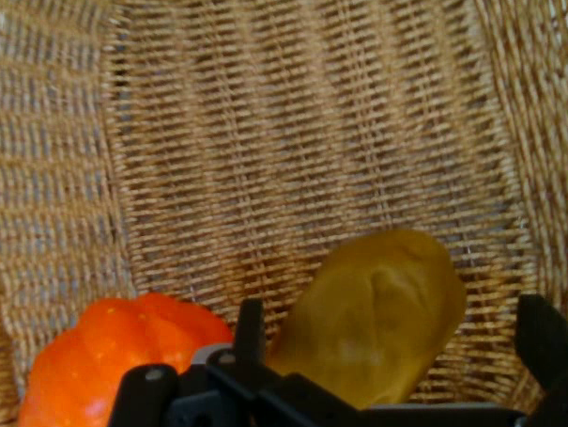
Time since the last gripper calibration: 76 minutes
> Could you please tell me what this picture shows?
A dark gripper is in front of a woven wicker surface, with a bright orange, lobed object on the left and a smooth, brownish-yellow oblong object near the middle.
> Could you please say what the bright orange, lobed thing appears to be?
It looks like a small pumpkin.
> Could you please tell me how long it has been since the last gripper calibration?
It has been 76 minutes since the last gripper calibration.
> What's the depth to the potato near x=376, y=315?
18.5 centimetres.
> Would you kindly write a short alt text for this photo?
Two rounded objects, one orange and one brownish-yellow, against woven wicker behind a black gripper.
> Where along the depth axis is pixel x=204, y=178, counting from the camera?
26.2 centimetres.
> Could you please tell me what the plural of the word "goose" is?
Geese
